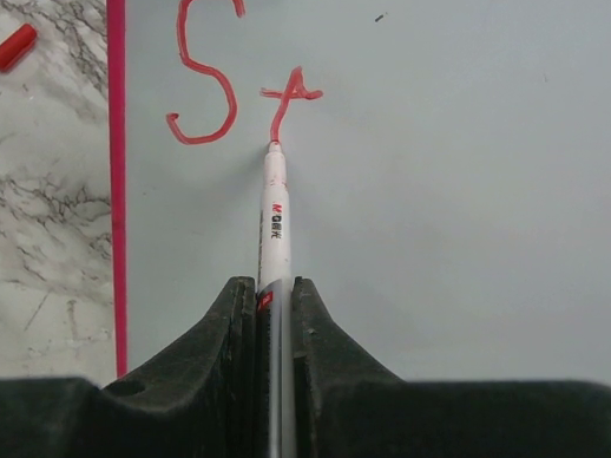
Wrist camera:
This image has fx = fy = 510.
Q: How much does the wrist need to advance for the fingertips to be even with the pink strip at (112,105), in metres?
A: 0.071 m from the fingertips.
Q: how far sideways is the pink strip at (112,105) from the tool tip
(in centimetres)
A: 6.1 cm left, more or less.
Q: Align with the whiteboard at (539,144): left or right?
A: From what I can see, right.
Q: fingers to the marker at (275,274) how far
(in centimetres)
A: Around 0.9 cm to the marker at (275,274).
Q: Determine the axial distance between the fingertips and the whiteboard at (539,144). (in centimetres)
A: It's 7.4 cm.
